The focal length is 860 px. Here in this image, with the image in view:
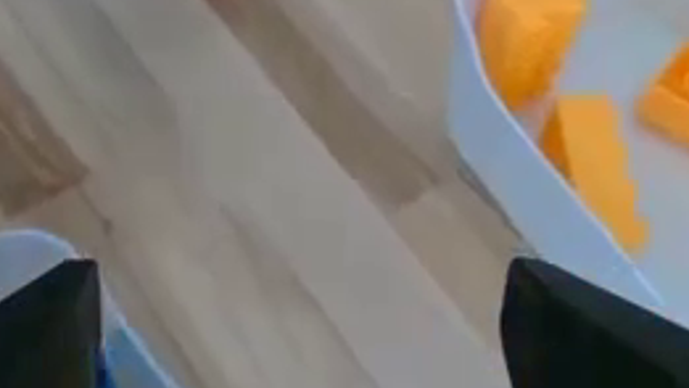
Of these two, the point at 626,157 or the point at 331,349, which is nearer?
the point at 331,349

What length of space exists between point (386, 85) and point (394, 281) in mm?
94

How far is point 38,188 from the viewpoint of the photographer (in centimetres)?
34.8

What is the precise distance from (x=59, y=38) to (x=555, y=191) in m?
0.233

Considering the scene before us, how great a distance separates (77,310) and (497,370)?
0.255 metres

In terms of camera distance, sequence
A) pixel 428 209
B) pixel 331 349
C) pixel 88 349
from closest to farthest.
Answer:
pixel 88 349, pixel 331 349, pixel 428 209

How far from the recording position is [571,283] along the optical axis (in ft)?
0.333

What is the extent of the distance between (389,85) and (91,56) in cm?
13.8

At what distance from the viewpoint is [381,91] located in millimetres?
384

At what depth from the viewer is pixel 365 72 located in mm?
389

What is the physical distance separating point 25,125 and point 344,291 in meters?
0.158

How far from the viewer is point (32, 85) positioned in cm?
37.3

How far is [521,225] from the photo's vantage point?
34.8 cm

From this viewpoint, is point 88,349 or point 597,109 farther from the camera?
point 597,109

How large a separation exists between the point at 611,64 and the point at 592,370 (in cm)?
32.3

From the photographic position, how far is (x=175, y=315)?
32.6 cm

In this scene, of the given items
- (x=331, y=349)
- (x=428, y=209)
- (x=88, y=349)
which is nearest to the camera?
(x=88, y=349)

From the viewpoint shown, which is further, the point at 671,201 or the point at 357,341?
the point at 671,201

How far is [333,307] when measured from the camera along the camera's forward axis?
332mm

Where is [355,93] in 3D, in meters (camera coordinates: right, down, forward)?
(0.003, -0.045, 0.382)

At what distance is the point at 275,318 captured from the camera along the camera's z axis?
32.8 centimetres

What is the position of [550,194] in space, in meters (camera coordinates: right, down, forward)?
(0.071, 0.000, 0.314)

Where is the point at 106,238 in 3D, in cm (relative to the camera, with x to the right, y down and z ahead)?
(-9.7, 1.8, 33.9)
